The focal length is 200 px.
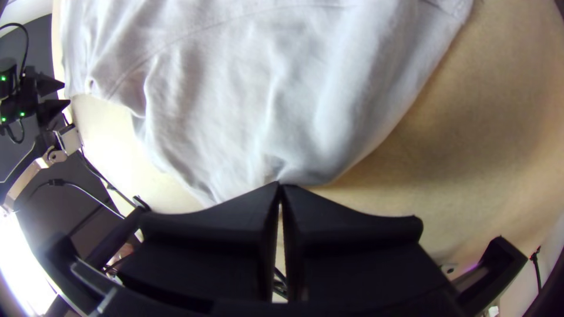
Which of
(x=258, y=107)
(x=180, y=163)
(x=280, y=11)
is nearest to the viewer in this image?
(x=280, y=11)

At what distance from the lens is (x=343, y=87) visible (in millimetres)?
74

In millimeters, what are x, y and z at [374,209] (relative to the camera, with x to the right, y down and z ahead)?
(55, 44, 103)

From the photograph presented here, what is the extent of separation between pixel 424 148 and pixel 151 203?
30.1 cm

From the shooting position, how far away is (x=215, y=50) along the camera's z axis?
0.09 meters

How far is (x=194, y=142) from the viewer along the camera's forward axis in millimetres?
119

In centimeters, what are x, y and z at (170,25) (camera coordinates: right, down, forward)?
(-5.9, -5.9, 8.6)

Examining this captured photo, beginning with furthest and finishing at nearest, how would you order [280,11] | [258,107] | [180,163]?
[180,163] > [258,107] > [280,11]

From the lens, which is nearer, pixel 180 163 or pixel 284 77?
pixel 284 77

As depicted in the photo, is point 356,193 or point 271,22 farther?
point 356,193

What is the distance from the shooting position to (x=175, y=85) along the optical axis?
0.326 feet

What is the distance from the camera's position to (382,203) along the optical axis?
0.10m

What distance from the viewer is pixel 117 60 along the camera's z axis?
91mm

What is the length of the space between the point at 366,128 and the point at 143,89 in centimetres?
12.8

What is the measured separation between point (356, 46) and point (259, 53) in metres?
0.04

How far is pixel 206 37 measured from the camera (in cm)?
8.6

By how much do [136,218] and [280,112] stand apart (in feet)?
0.98

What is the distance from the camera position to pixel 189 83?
0.324 ft

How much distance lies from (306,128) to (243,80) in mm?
37

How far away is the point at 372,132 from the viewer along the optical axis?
3.13 inches

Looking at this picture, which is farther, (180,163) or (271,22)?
(180,163)

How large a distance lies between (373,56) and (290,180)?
0.07m

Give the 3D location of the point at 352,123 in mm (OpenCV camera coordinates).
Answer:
(29, -4, 78)
